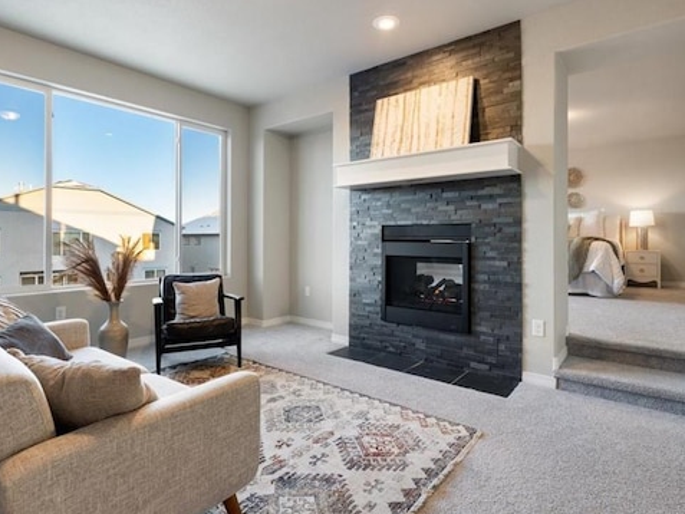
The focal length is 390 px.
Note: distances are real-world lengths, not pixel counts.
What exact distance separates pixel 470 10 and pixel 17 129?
3823 millimetres

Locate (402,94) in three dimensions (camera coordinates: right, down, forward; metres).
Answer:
(0.54, -1.48, 3.51)

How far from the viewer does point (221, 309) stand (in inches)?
148

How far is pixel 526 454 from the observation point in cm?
205

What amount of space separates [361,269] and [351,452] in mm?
2137

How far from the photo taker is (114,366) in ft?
3.93

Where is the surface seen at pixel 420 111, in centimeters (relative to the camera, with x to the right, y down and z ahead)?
(67, -126, 334)

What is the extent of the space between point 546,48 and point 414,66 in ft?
3.59

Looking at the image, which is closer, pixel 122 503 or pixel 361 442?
pixel 122 503

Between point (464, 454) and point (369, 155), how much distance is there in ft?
8.81

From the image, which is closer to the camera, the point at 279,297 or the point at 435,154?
the point at 435,154

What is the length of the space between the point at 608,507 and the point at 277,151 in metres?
4.56

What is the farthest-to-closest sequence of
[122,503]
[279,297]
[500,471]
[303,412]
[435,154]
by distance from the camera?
1. [279,297]
2. [435,154]
3. [303,412]
4. [500,471]
5. [122,503]

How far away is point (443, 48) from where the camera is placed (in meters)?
3.36

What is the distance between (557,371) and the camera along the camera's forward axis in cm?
289

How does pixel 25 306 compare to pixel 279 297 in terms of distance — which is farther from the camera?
pixel 279 297

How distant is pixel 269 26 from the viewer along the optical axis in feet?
10.1

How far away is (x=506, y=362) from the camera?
10.2 feet

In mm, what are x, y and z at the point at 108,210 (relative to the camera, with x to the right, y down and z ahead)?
(-2339, -473, 3919)

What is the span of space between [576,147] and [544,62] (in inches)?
197

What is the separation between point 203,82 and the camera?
4187 mm

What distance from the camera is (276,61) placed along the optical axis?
3.68 metres

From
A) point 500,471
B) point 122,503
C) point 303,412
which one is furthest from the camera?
point 303,412
